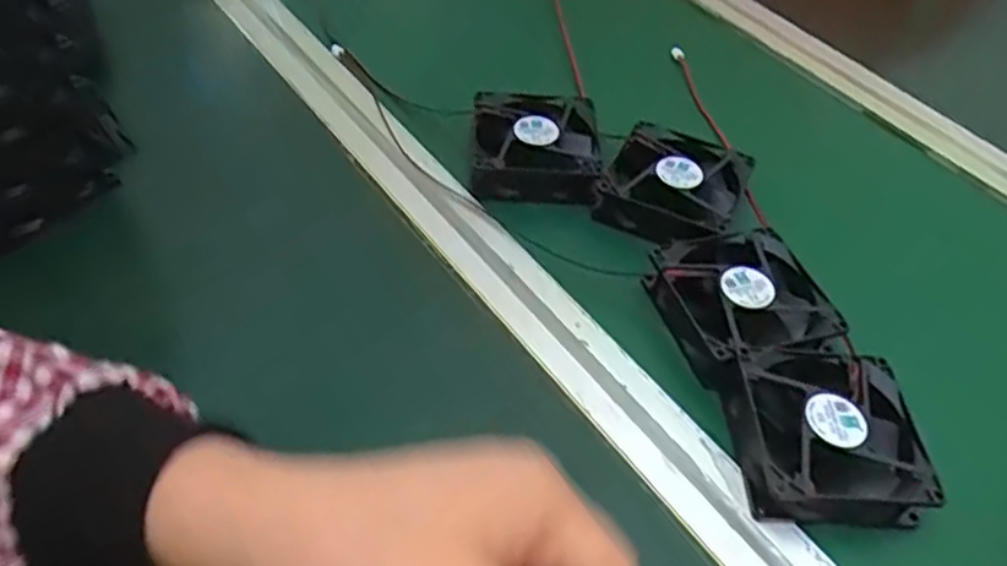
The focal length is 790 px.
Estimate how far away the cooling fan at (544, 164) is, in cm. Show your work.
Endpoints: (472, 148), (600, 148)
Real span ≈ 8.2 cm
Span in pixels = 600 - 472 = 128 px
Depth = focal length * real span / span in pixels = 790 * 8.2 / 128 = 50.6 cm
